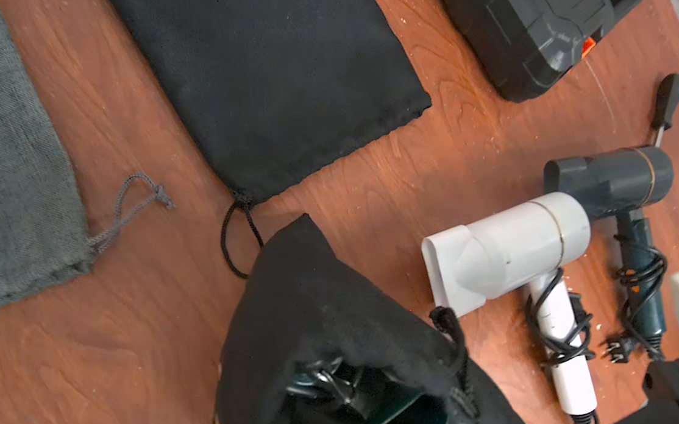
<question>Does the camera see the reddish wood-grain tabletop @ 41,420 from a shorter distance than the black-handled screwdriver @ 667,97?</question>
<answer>Yep.</answer>
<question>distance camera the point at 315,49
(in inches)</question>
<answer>Looks like 14.2 in.</answer>
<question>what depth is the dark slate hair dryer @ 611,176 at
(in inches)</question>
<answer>Estimated at 15.0 in.</answer>
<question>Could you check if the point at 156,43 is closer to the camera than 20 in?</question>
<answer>Yep.</answer>
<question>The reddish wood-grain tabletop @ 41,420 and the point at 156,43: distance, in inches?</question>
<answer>I get 9.4 in.</answer>
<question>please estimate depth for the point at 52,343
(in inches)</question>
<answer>Depth: 10.7 in.</answer>
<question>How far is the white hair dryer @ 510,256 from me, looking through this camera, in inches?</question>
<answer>Depth: 12.4 in.</answer>
